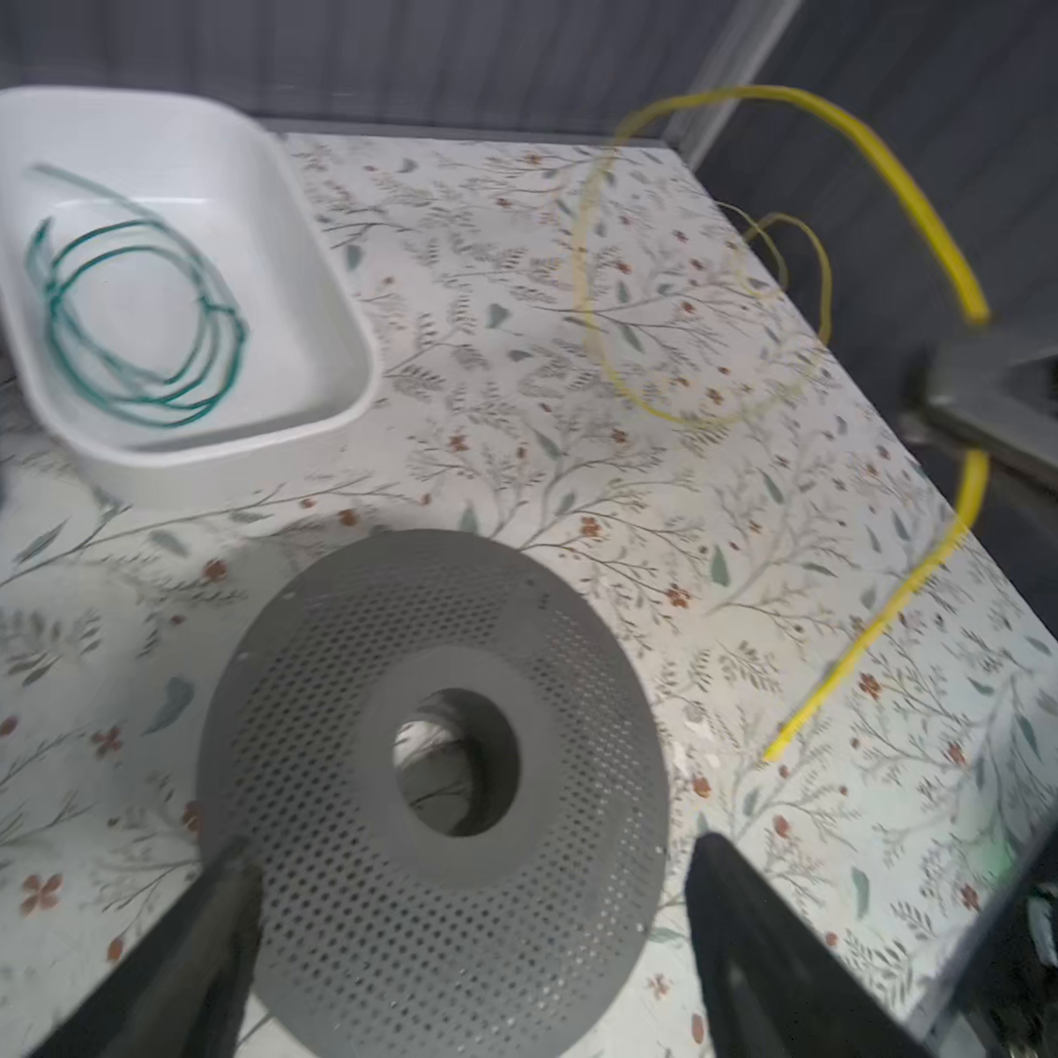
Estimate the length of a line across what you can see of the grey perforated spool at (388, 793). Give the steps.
True size ≈ 19.6 cm
Opposite edges: (197, 793), (668, 793)
Size in the image = 668 − 197 = 471 px
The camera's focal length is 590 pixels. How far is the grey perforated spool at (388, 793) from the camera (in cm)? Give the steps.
Depth = focal length × true size ÷ size in the image = 590 × 19.6 ÷ 471 = 24.6 cm
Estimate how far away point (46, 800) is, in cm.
24.6
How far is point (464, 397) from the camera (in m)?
0.427
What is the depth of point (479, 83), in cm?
59.0
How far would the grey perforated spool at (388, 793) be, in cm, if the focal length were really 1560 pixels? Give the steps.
Depth = focal length × true size ÷ size in the image = 1560 × 19.6 ÷ 471 = 64.9 cm
